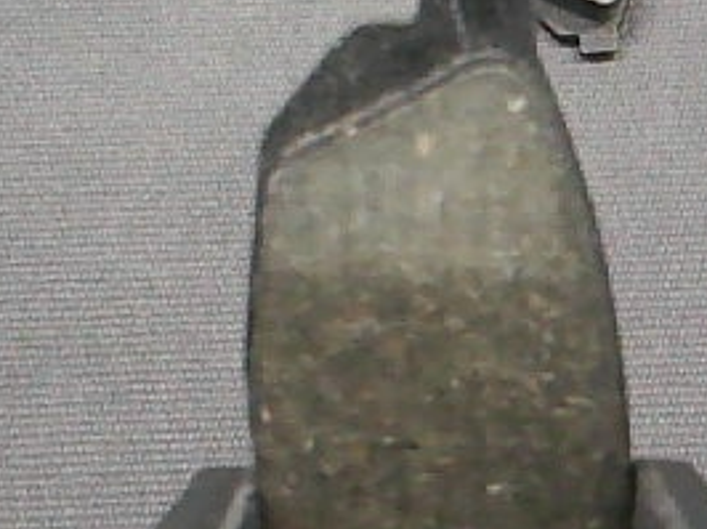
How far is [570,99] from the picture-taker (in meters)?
0.34

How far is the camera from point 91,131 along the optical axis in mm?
350

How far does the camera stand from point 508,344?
114 millimetres

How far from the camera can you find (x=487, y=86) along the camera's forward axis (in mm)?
118

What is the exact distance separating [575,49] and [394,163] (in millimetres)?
246

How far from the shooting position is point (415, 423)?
0.378ft

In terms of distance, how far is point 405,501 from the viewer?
115mm

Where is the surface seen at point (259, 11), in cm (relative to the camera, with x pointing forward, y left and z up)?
(36.3, 2.6, 6.9)

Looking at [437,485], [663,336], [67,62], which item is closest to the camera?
[437,485]

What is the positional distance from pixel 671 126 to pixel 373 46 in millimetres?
231

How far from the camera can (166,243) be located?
334 millimetres

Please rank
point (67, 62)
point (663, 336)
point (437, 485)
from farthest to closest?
1. point (67, 62)
2. point (663, 336)
3. point (437, 485)

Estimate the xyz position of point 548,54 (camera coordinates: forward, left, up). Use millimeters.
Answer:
(351, -53, 57)

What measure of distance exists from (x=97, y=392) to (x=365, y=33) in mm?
207

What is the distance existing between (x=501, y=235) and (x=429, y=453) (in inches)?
0.79

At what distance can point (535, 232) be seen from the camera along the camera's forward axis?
0.378 ft

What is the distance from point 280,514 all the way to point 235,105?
0.24m

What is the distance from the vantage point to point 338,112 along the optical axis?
12.0 centimetres

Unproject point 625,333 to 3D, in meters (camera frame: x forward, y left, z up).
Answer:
(0.318, -0.066, -0.017)

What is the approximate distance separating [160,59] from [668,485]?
267 mm

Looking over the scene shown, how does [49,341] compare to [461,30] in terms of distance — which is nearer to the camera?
[461,30]

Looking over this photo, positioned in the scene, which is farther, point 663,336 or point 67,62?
point 67,62
